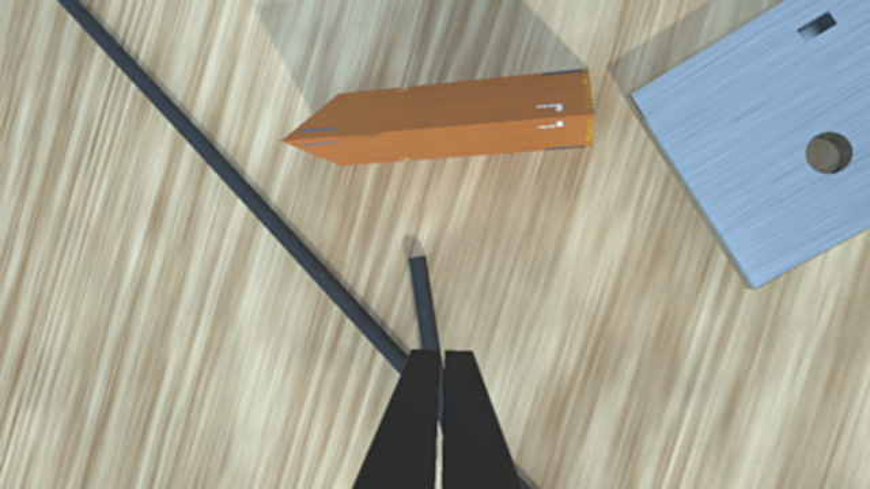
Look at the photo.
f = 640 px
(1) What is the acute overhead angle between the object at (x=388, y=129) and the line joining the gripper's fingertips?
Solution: approx. 4 degrees
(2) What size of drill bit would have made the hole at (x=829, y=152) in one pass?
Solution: approx. 13 mm
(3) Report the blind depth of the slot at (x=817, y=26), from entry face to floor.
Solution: approx. 8 mm
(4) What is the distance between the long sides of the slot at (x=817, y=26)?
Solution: approx. 5 mm
